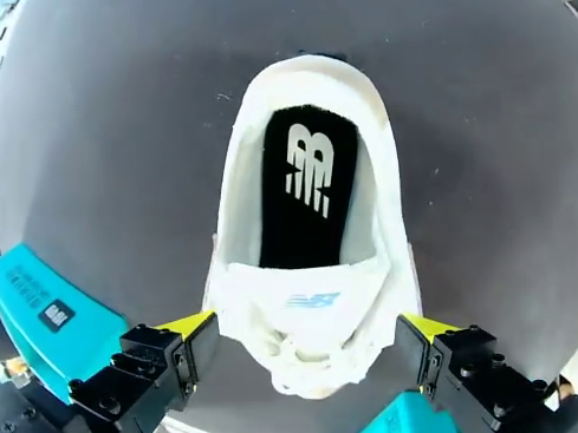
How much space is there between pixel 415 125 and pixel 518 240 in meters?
0.18

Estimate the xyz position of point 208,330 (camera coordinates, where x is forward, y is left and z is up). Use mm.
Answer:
(90, 33, -46)

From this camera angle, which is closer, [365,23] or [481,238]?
[365,23]

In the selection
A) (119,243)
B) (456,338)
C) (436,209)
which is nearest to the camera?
(456,338)

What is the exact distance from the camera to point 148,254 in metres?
0.24

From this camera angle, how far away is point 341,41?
16.0cm

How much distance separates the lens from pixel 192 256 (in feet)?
0.77

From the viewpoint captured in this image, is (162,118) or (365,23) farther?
(162,118)

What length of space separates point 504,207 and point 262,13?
28.6 centimetres

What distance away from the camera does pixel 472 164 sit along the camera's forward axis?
0.570 ft

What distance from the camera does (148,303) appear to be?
265 mm

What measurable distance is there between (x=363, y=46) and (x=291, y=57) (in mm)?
58

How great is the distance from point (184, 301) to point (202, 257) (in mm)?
68

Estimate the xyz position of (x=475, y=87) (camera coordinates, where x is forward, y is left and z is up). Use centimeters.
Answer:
(15.2, -16.1, 11.6)

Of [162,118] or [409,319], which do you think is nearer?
[409,319]

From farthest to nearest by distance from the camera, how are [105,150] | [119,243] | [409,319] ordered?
[119,243], [105,150], [409,319]

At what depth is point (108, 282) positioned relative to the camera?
26.9 centimetres

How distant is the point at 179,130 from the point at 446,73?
236mm

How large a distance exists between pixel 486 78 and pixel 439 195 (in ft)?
0.41

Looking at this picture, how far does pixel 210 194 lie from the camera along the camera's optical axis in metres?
0.21

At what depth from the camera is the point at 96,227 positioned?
24.4cm

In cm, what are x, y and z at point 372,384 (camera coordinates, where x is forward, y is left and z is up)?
(26.4, -10.7, -22.3)

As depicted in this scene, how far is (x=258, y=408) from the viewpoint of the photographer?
0.31 meters
